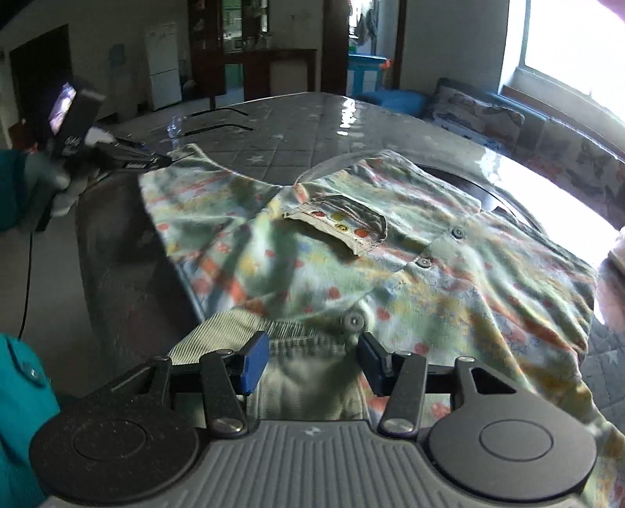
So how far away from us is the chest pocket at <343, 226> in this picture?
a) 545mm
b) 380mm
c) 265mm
c
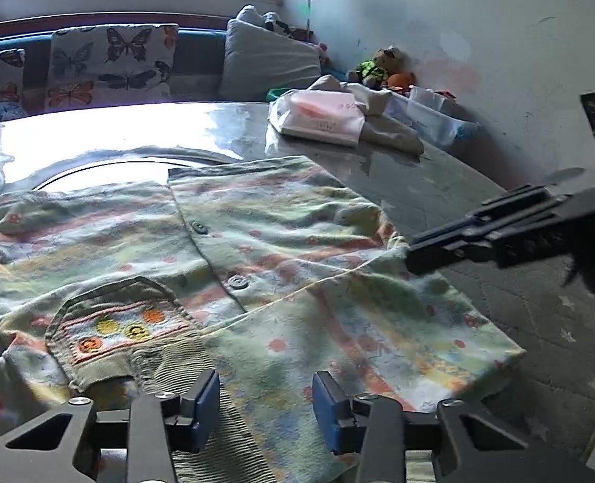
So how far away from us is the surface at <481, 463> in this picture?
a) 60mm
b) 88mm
a
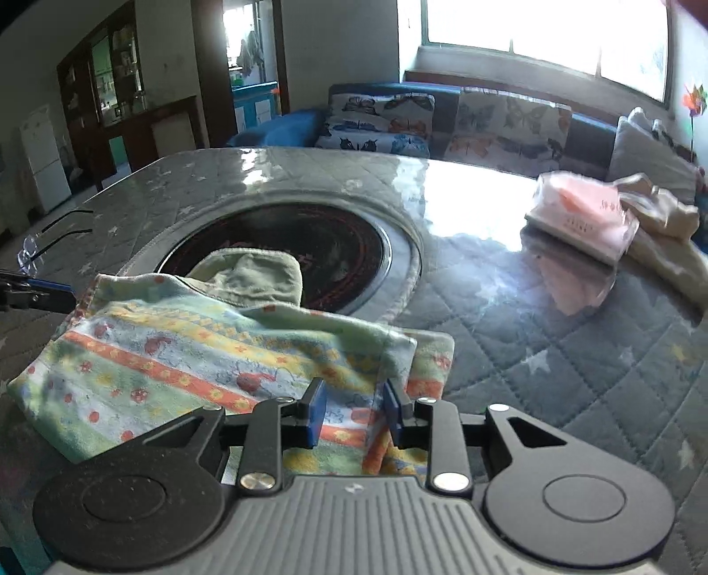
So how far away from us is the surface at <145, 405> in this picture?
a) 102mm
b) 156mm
b
